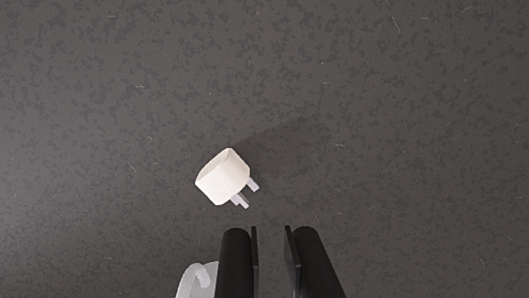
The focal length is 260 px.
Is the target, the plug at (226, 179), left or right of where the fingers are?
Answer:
left
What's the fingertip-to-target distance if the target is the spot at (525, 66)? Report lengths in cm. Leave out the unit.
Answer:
27.2
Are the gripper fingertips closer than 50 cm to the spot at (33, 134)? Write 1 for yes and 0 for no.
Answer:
1
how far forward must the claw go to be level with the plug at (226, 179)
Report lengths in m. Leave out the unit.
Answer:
0.094
